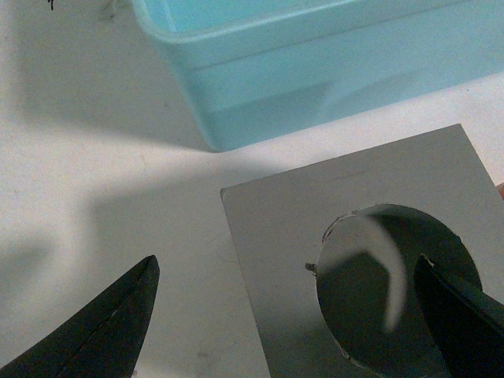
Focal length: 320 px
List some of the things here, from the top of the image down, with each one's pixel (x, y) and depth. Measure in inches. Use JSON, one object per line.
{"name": "light blue plastic bin", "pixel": [248, 72], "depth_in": 4.6}
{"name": "gray square board", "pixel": [278, 223], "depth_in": 3.9}

